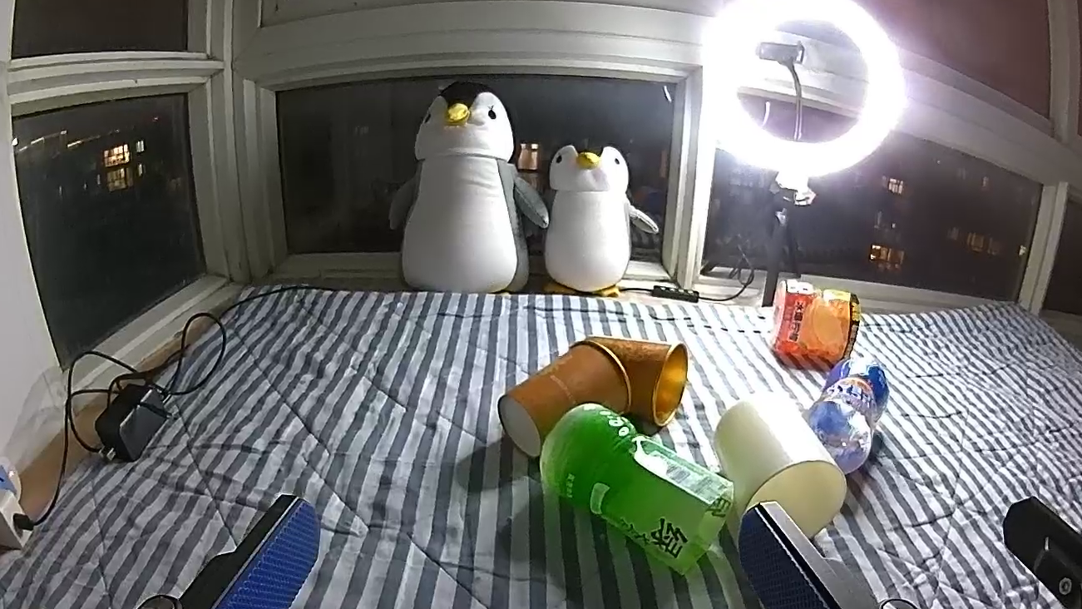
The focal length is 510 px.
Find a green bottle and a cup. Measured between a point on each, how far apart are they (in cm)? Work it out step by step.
Green bottle: at (599, 463), depth: about 30.9 cm
Cup: at (590, 373), depth: about 39.2 cm
Gap across the image: about 5.2 cm
Depth gap = 39.2 - 30.9 = 8.3 cm
Total distance = sqrt(gap across the image^2 + depth gap^2) = sqrt(5.2^2 + 8.3^2) = 9.8 cm
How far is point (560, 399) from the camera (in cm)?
37.4
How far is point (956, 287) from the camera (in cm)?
78.5
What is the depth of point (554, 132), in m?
0.727
